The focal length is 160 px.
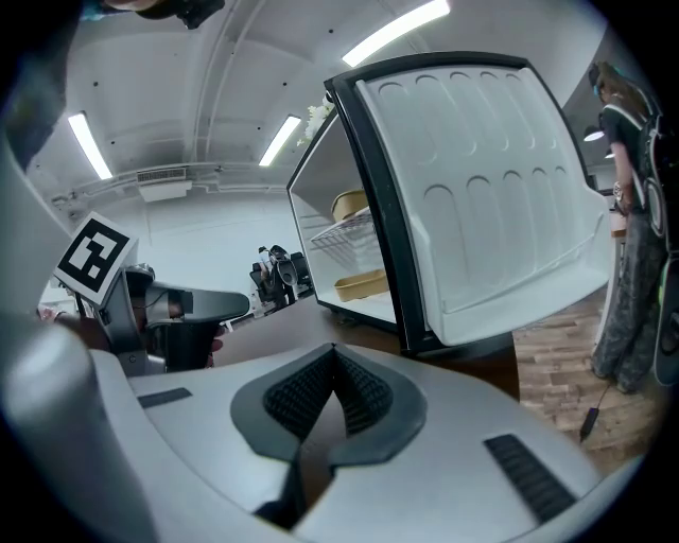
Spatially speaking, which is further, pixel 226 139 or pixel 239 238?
pixel 239 238

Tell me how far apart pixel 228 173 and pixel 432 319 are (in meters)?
4.033

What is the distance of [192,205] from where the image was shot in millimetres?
2560

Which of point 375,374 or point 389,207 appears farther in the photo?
point 389,207

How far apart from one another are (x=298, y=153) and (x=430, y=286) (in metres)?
4.584

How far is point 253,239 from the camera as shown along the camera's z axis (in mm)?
3361

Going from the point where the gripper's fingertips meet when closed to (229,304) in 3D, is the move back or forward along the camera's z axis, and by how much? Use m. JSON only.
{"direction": "forward", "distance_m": 0.034}

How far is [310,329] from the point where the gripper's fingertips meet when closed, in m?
0.382

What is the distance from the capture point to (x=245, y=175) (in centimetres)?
296.7

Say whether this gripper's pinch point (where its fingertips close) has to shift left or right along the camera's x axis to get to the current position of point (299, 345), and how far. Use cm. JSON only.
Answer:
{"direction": "left", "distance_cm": 8.9}

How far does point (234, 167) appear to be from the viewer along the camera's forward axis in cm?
248.9

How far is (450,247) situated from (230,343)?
2.140 ft

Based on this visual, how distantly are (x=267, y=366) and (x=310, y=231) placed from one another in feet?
1.741

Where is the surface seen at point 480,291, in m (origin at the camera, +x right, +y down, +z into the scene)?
(0.192, 0.033, 0.173)

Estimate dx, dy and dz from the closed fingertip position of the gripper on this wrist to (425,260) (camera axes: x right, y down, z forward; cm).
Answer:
(9.9, -5.9, 4.9)

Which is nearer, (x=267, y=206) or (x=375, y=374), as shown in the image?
(x=375, y=374)

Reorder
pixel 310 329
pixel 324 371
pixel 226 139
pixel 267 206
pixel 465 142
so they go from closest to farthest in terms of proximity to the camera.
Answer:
pixel 324 371 < pixel 465 142 < pixel 310 329 < pixel 226 139 < pixel 267 206

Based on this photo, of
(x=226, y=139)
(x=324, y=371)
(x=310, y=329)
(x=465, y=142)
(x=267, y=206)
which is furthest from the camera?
(x=267, y=206)

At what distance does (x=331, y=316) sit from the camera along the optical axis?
511 millimetres

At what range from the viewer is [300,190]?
53.1cm

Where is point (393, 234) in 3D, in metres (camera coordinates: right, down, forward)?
(0.067, -0.038, 0.187)

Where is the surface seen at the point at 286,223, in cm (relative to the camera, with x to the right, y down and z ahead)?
(-127.4, -109.3, 388.1)

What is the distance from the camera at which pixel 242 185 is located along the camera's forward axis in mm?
2880

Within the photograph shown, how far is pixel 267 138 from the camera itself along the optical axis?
2.668m

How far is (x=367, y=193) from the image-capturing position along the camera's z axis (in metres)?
0.197

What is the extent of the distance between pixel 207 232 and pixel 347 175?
356.5cm

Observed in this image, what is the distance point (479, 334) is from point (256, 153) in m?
4.346
